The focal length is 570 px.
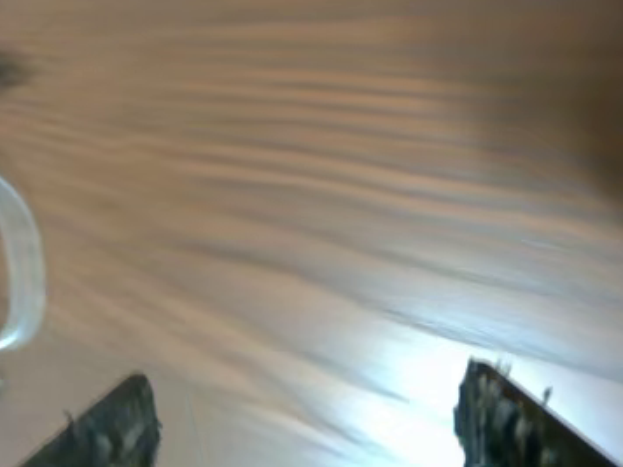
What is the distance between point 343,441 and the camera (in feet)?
0.589

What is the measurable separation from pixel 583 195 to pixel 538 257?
0.060ft

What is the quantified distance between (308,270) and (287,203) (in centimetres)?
2.2

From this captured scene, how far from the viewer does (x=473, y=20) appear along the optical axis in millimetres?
142

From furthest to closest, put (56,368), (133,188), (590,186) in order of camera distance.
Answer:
(56,368) > (133,188) > (590,186)

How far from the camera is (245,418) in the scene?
201 mm

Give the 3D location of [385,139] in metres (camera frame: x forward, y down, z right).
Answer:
(0.159, -0.026, 0.021)

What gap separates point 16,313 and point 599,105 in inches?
10.50

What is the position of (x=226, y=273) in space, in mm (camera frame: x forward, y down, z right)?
(197, 14, -30)

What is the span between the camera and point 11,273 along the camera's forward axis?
10.79 inches

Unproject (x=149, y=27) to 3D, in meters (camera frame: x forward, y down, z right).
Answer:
(0.202, -0.075, -0.059)

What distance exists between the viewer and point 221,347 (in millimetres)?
203

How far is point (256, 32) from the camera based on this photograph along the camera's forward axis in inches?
6.98

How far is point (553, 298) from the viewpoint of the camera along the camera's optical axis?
14.0 cm

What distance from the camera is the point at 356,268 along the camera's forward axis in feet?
0.555

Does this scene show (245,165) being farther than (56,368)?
No

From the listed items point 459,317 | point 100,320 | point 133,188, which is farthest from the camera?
point 100,320

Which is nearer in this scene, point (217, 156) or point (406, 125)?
point (406, 125)

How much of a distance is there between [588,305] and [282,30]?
114mm

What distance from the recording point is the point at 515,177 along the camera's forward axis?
142mm

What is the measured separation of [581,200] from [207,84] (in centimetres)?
12.2

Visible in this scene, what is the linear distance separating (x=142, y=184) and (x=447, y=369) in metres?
0.129

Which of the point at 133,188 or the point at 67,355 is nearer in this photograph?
the point at 133,188
